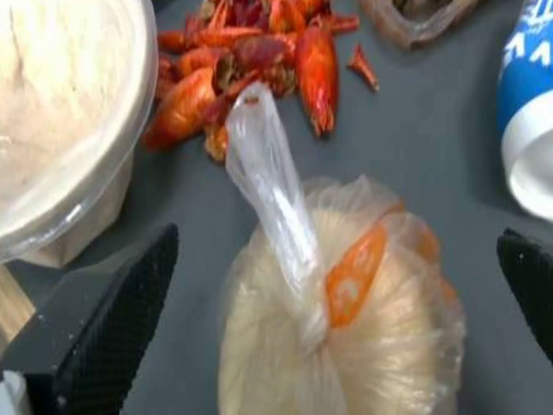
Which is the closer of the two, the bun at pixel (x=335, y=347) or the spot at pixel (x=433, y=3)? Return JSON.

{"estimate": "bun at pixel (x=335, y=347)"}

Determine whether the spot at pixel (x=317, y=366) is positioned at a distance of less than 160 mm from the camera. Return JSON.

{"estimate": true}

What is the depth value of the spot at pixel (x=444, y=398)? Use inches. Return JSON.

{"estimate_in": 4.1}

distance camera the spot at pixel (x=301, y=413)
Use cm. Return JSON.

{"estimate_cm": 9.3}

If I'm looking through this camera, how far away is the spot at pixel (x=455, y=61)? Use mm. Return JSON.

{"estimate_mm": 244}

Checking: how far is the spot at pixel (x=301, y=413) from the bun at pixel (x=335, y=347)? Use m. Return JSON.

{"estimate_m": 0.014}

